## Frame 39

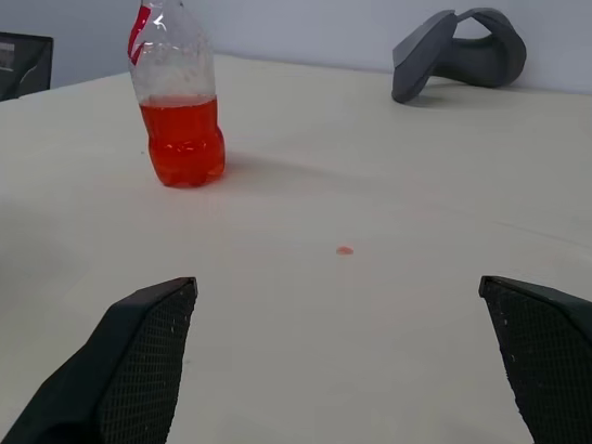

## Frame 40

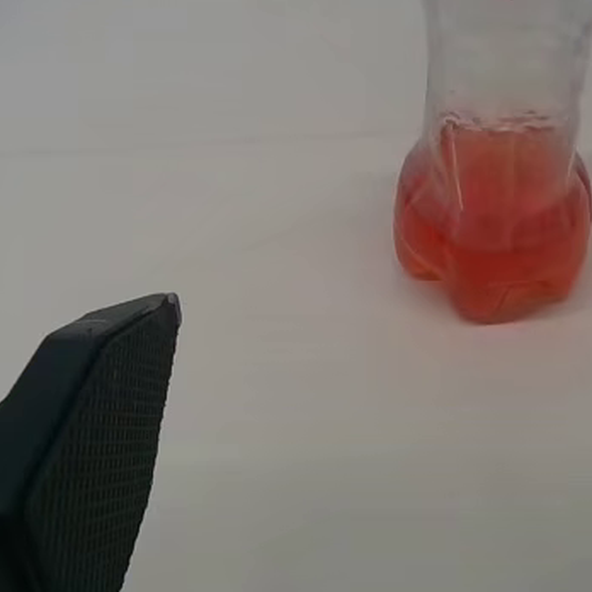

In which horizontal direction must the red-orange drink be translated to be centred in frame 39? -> right
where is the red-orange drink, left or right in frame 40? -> right
